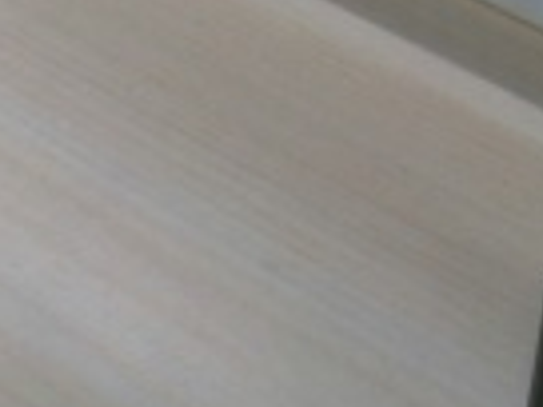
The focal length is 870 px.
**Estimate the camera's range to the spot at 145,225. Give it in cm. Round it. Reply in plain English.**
15cm or so.

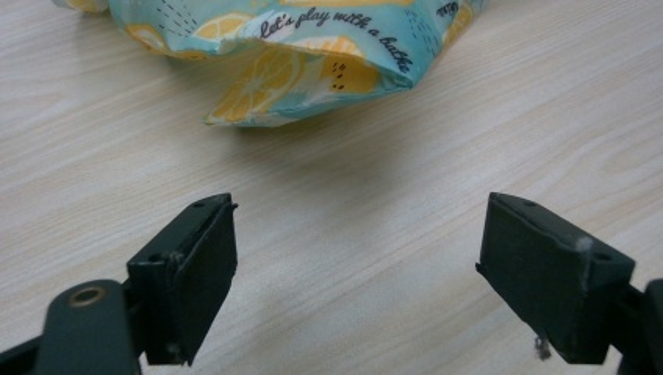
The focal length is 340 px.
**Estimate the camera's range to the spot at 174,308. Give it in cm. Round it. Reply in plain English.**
7cm or so.

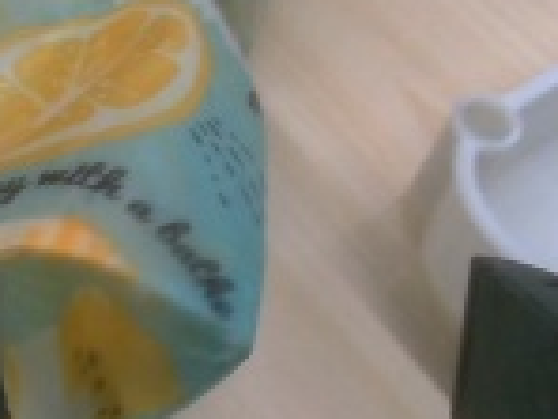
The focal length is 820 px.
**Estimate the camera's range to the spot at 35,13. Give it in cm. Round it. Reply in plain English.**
15cm or so.

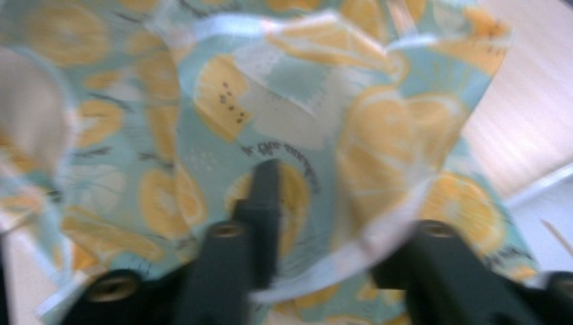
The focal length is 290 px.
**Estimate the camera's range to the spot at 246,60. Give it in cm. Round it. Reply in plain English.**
14cm or so.

